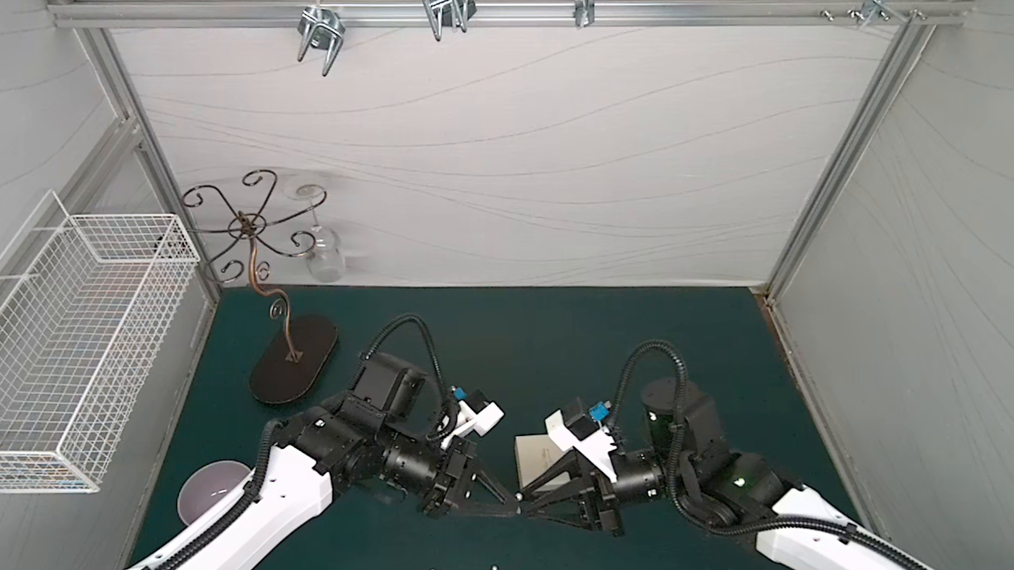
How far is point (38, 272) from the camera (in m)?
0.721
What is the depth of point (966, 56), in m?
0.807
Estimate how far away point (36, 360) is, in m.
0.711
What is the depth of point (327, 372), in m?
1.103
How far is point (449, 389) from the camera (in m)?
0.702
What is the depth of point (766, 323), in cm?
120.3
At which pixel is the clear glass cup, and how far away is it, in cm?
(324, 255), 104.1 cm
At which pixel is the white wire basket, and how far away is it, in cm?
(30, 387), 69.2 cm
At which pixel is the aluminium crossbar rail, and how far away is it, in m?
(62, 10), 0.783 m
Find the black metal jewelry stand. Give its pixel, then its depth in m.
(279, 379), 1.073 m
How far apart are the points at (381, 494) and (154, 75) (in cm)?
76.8
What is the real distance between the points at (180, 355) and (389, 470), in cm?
71.7
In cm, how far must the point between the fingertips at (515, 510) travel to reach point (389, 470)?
14.7
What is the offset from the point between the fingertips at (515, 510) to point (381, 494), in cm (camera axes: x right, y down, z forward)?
-14.2, -2.8, -4.0
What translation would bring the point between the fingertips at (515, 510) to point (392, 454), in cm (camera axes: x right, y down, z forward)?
-13.1, -6.8, -3.0
